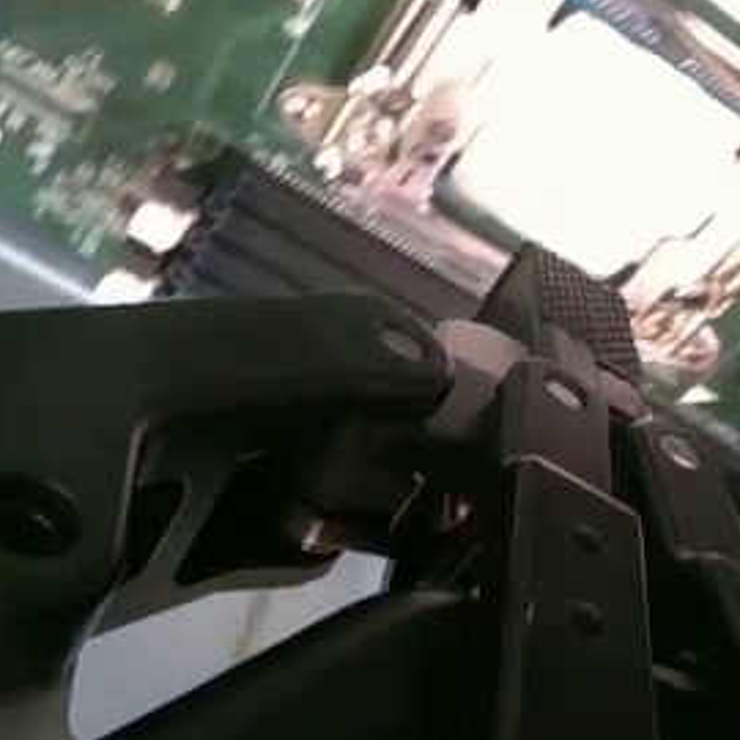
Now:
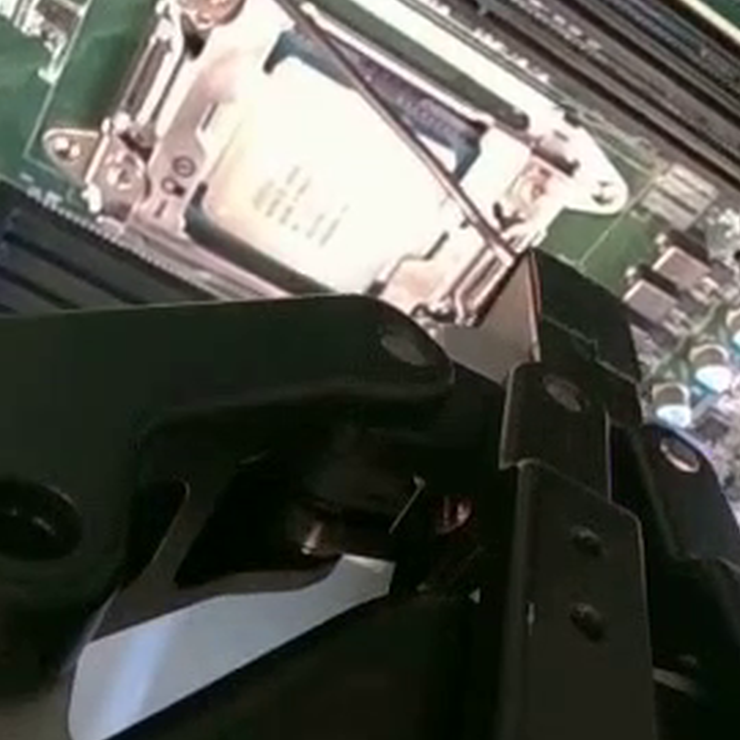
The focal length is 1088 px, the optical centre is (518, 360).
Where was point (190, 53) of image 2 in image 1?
[466, 7]
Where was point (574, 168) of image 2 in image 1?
out of view
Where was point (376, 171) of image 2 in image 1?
[652, 141]
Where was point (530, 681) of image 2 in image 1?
on the gripper
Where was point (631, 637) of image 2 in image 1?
on the gripper
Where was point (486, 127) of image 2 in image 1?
out of view
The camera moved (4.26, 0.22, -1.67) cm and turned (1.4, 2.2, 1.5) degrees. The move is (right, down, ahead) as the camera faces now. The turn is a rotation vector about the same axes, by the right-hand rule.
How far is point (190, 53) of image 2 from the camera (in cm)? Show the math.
Same point in image 1: (466, 7)
Lens distortion: small
Corrected for the turn = (466, 7) rotated by (-1.4, -2.2, -1.5) degrees = (416, 37)
Shift in x = 416 − 190 = 226 px
Pixels from centre = 416 − 518 = -102 px
Depth = (focal length × move right − pixels from centre × move ahead) ÷ shift = (1088 × 4.26 − (-102) × (-1.67)) ÷ 226 = (4634.88 − 170.34) ÷ 226 = 4464.54 ÷ 226 = 19.8 cm
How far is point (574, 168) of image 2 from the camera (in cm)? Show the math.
Same point in image 1: out of view, so can't triangulate
Depth ≈ 21.2 cm
